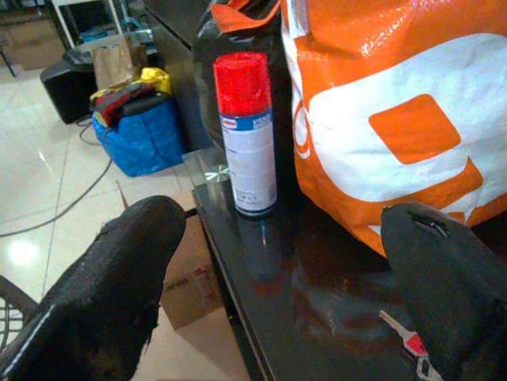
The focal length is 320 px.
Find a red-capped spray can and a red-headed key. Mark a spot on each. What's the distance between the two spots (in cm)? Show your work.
Red-capped spray can: at (242, 75), depth ≈ 32.7 cm
Red-headed key: at (413, 343), depth ≈ 28.6 cm
Difference in the image plane ≈ 30.0 cm
Depth difference = 32.7 - 28.6 = 4.1 cm
Straight-line distance = √(difference in the image plane² + depth difference²) = √(30.0² + 4.1²) = 30.3 cm
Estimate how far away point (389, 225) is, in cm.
9.8
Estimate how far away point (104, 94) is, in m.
1.392
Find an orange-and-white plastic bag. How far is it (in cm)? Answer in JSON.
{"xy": [400, 79], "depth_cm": 25.1}
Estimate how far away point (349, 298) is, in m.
0.333
